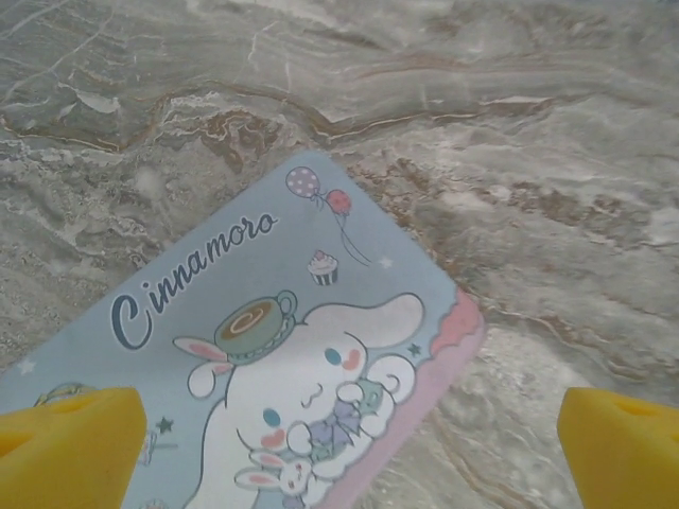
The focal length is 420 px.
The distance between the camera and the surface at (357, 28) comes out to 34.1 cm.
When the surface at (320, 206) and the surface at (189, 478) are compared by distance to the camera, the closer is the surface at (189, 478).
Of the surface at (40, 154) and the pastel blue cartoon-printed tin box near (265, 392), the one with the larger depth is the surface at (40, 154).
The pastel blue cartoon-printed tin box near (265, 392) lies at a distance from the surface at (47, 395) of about 8.1 cm.
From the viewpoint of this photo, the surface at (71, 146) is 26.7 cm away.
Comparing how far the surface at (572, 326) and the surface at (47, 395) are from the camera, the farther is the surface at (572, 326).
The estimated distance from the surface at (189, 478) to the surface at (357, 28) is 33.6 cm.
